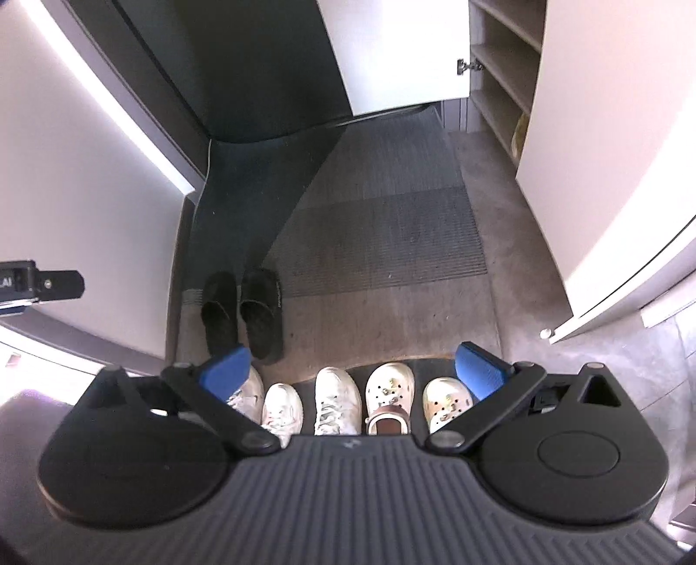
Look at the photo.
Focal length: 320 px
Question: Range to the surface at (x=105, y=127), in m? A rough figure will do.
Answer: 0.74

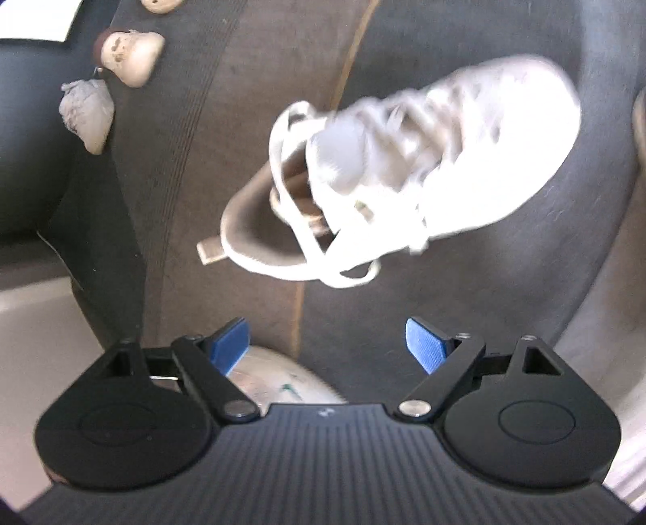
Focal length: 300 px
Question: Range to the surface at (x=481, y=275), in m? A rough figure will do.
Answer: 0.22

